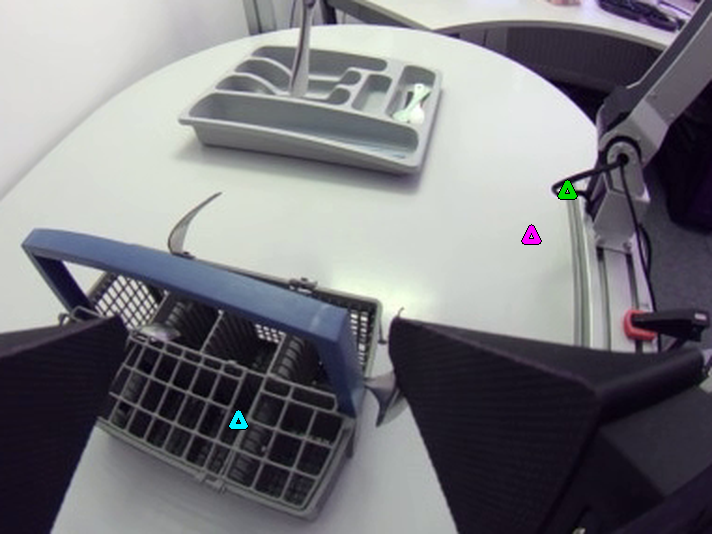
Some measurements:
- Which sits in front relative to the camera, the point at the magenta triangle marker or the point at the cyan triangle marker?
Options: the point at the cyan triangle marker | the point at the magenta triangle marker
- the point at the cyan triangle marker
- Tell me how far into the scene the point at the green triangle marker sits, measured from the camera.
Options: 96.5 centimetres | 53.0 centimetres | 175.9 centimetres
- 53.0 centimetres
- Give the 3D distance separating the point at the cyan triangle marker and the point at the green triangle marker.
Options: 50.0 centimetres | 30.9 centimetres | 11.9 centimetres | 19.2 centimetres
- 50.0 centimetres
